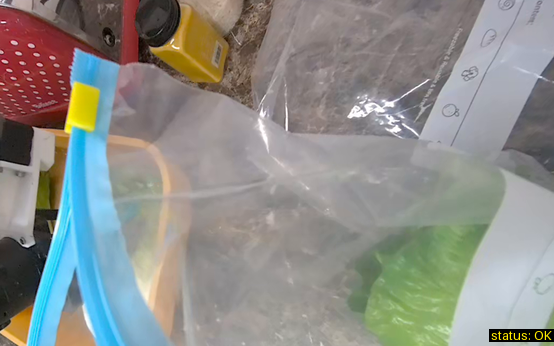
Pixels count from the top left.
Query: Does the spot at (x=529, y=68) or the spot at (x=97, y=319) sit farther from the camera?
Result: spot at (x=529, y=68)
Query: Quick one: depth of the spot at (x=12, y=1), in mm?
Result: 301
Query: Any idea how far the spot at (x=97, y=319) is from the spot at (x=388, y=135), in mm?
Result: 300
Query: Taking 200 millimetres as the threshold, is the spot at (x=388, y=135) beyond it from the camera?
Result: yep
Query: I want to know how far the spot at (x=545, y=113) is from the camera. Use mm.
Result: 306
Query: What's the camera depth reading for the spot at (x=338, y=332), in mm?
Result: 327
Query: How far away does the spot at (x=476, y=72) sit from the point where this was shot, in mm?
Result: 325
